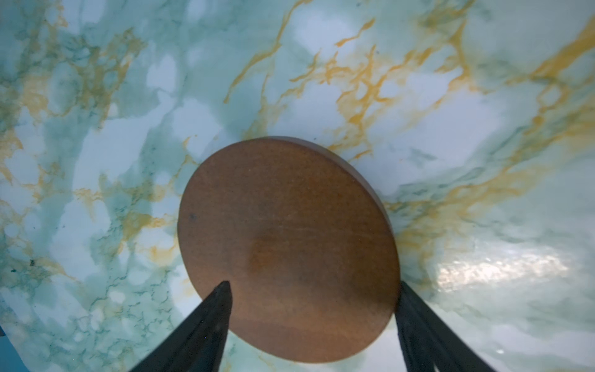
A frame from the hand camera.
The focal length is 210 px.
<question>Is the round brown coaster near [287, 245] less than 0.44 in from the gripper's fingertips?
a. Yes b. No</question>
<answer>b</answer>
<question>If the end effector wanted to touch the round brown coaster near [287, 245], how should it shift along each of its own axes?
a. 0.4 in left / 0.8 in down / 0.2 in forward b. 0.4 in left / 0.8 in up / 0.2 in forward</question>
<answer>b</answer>
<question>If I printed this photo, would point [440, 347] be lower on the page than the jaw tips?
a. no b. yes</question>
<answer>b</answer>
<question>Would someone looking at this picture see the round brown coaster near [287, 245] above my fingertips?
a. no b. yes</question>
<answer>b</answer>
